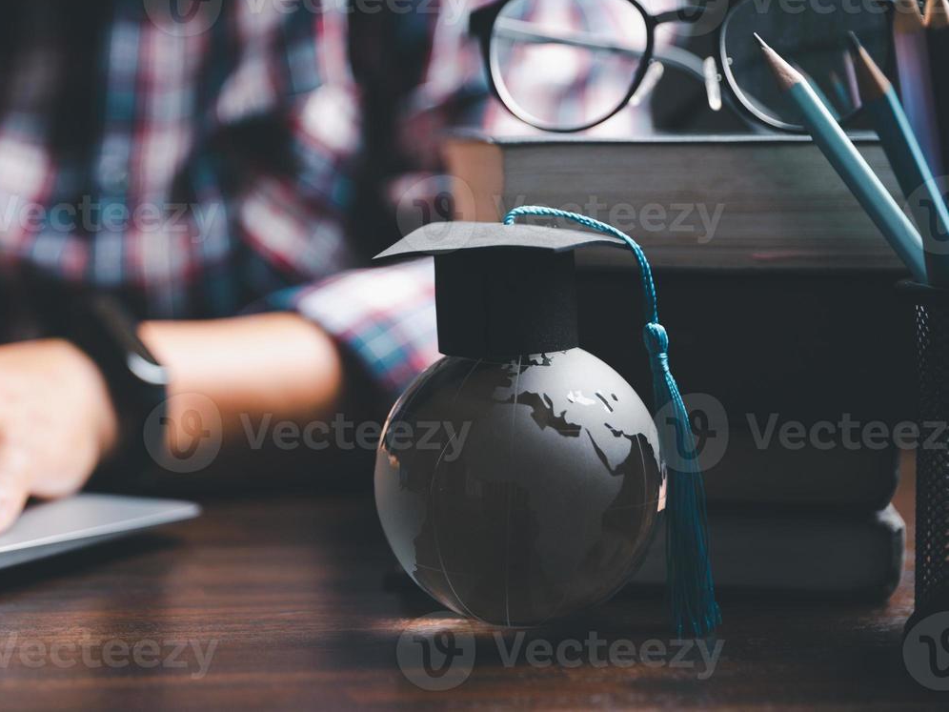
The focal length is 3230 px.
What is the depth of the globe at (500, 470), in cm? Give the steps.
Opposite edges: (374, 486), (663, 486)
True span across the view ≈ 8.3 cm
Apparent span = 663 - 374 = 289 px
Distance = focal length · true span / apparent span = 3230 · 8.3 / 289 = 92.8 cm
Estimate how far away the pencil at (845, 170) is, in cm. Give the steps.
Opposite edges: (754, 34), (928, 276)
True span across the view ≈ 8.7 cm
Apparent span = √((928 - 754)² + (276 - 34)²) = 298 px
Distance = focal length · true span / apparent span = 3230 · 8.7 / 298 = 94.3 cm
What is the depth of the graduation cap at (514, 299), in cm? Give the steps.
Opposite edges: (407, 234), (619, 245)
True span across the view ≈ 6.2 cm
Apparent span = √((619 - 407)² + (245 - 234)²) = 212 px
Distance = focal length · true span / apparent span = 3230 · 6.2 / 212 = 94.5 cm
